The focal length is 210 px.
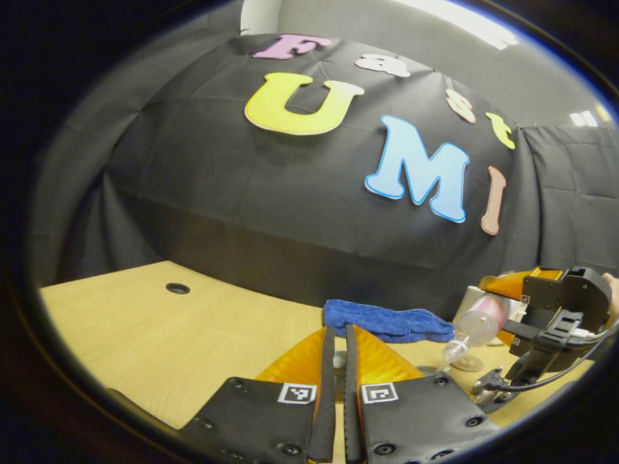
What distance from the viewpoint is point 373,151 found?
0.558 meters

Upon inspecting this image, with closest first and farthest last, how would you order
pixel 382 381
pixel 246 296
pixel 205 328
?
1. pixel 382 381
2. pixel 205 328
3. pixel 246 296

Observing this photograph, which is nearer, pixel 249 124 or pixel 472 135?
pixel 249 124

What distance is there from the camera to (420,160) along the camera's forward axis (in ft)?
1.843

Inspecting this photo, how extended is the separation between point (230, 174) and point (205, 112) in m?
0.311

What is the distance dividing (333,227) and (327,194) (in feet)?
0.338

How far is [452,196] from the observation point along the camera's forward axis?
1.844 ft

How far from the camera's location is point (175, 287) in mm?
394

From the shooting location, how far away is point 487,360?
0.245 meters

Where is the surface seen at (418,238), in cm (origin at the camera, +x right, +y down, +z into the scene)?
(32.6, 2.2, 55.8)

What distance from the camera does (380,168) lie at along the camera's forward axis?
1.822 ft

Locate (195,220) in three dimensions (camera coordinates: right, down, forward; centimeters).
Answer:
(-32.7, -3.8, 52.4)

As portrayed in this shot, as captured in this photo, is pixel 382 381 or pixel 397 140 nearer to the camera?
pixel 382 381

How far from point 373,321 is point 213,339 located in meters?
0.355

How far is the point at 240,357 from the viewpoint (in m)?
0.235

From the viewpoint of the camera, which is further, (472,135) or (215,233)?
(472,135)

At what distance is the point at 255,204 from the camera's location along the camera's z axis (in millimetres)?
532

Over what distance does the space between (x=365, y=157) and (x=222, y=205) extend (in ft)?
1.432

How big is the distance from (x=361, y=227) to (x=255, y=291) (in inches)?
14.30

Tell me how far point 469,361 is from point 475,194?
650mm

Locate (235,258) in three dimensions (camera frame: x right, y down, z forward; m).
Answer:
(-0.207, 0.079, 0.539)

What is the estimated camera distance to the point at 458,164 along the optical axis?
0.567 m

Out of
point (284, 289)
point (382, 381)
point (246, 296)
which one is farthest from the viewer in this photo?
point (284, 289)
